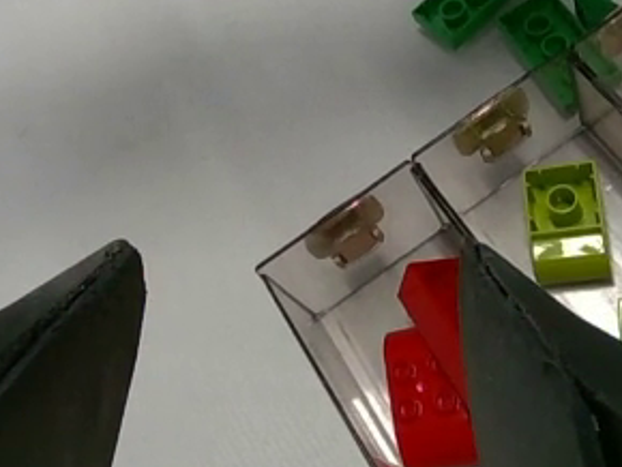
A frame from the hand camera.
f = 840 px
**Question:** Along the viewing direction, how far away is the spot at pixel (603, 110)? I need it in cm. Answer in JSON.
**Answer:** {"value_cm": 35.3}

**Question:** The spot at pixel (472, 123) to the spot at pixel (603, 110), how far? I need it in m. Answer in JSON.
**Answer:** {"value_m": 0.056}

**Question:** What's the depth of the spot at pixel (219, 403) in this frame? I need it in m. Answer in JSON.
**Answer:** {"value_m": 0.408}

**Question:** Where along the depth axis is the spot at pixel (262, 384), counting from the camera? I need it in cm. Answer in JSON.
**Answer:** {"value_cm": 40.3}

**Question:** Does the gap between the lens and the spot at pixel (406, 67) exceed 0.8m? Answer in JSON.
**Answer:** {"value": false}

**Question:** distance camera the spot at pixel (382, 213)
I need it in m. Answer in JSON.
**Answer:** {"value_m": 0.367}

